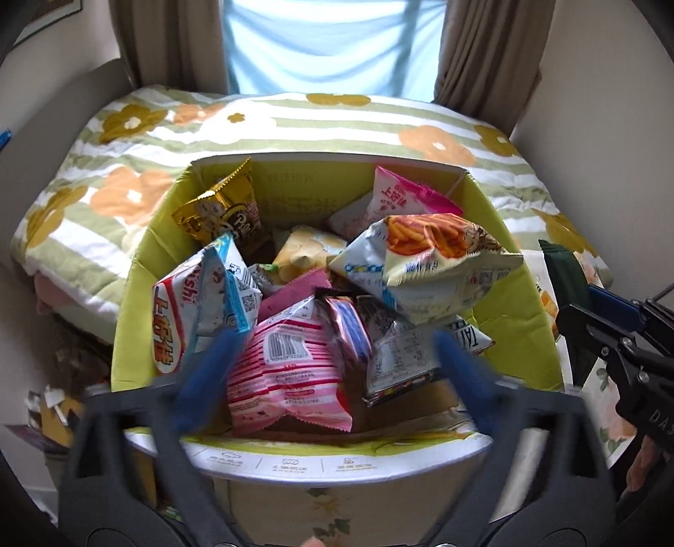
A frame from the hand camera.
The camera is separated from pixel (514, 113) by 994 mm.
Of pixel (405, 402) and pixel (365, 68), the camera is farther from pixel (365, 68).
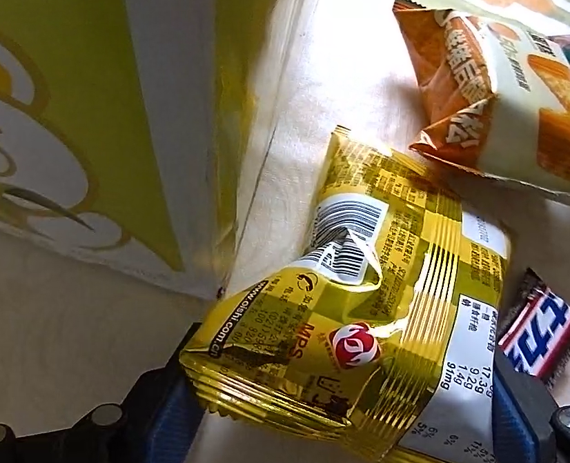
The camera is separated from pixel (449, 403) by 82 mm.
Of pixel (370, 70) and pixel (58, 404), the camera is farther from pixel (370, 70).
